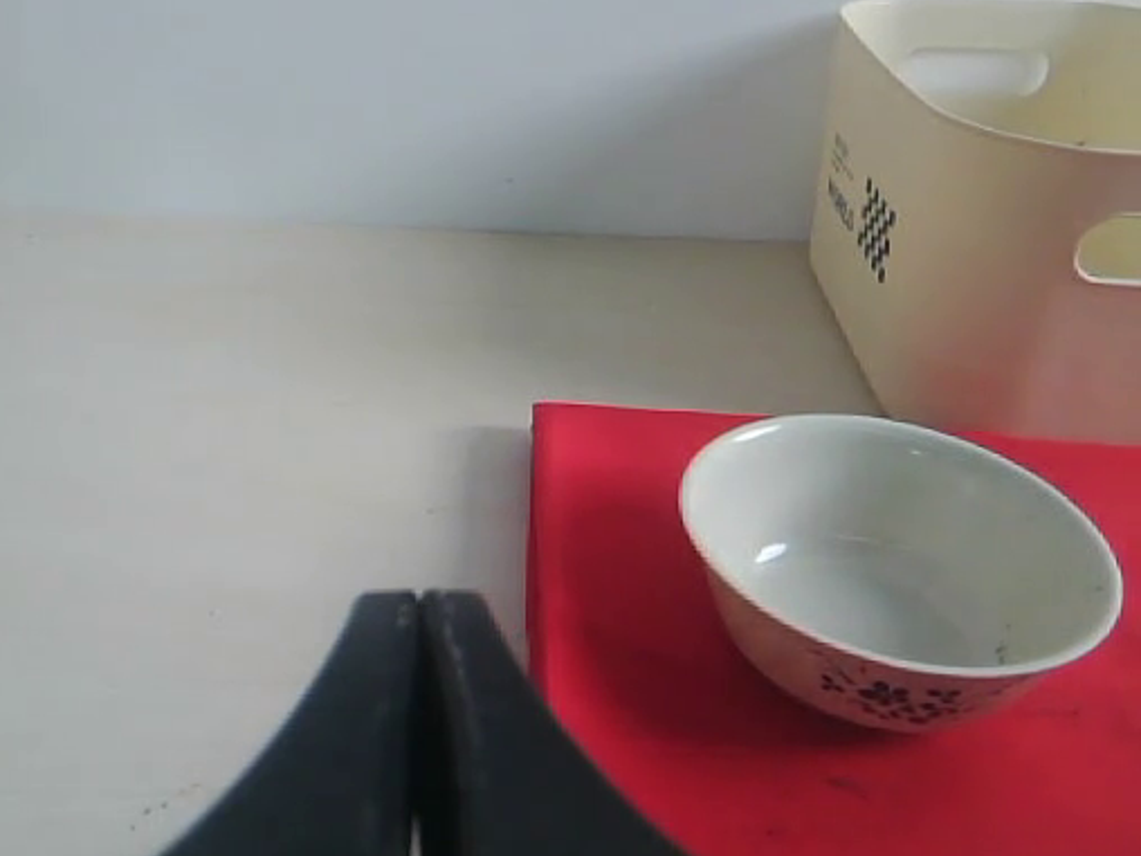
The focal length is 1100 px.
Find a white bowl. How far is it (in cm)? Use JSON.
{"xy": [895, 560], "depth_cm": 30.3}
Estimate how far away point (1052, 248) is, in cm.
32.7
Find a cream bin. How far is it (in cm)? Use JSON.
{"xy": [998, 228], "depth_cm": 33.4}
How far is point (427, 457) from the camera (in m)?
0.373
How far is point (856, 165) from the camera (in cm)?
41.4
